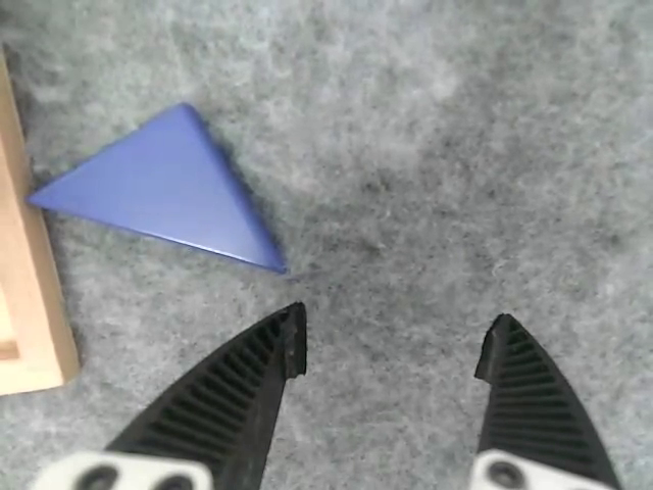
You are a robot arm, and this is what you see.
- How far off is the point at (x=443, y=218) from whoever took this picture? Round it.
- Estimated at 13 centimetres.
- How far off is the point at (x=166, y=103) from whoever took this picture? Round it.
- Estimated at 12 centimetres.
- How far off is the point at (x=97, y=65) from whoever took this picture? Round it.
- Estimated at 12 centimetres.
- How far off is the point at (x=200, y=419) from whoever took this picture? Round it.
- Estimated at 9 centimetres.
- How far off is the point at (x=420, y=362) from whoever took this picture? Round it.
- Estimated at 13 centimetres.
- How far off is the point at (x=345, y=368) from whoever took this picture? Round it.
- Estimated at 13 centimetres.
